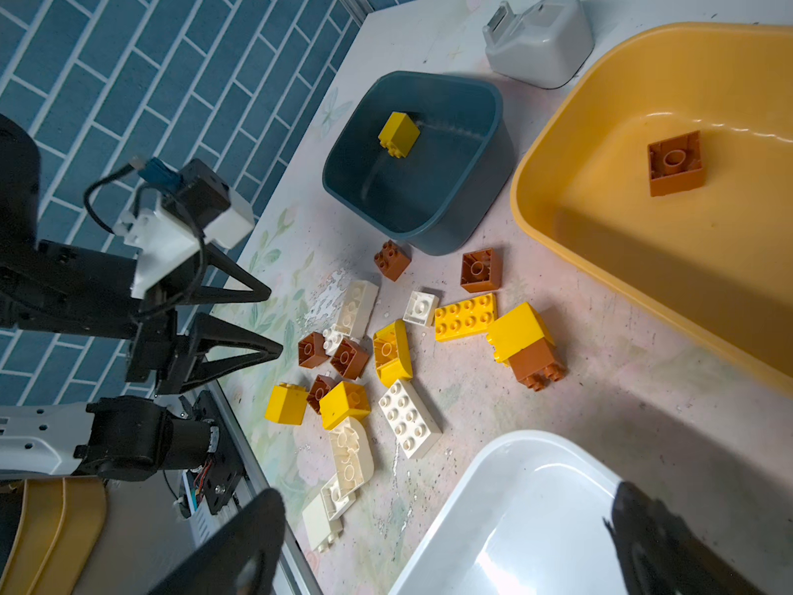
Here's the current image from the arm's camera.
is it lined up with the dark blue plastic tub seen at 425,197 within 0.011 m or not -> no
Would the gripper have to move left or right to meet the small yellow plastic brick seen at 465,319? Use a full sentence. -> In this image, the small yellow plastic brick seen at 465,319 sits on the gripper's right.
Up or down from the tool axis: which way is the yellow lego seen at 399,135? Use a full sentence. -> In the gripper's own frame, pointing straight at the yellow lego seen at 399,135 requires the gripper to move up.
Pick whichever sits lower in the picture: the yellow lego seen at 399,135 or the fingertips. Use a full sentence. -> In the picture, the fingertips appear lower than the yellow lego seen at 399,135.
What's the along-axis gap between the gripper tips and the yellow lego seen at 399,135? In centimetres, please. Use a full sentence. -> The forward distance from the fingertips along the gripper's axis to the yellow lego seen at 399,135 is 42.7 cm.
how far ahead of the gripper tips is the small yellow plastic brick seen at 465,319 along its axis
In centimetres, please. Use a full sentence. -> The remaining forward travel before the fingers are even with the small yellow plastic brick seen at 465,319 is 21.5 cm.
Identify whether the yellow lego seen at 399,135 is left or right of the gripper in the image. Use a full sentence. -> Relative to the end effector, the yellow lego seen at 399,135 falls on the left.
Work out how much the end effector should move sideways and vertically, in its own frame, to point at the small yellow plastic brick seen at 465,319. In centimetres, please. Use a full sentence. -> In the end effector's frame, pointing the fingers straight at the small yellow plastic brick seen at 465,319 calls for a shift of 2.6 cm right and 6.0 cm down.
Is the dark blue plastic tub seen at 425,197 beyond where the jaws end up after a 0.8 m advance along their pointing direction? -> no
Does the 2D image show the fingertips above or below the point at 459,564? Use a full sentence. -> In the 2D image, the fingertips are above the point at 459,564.
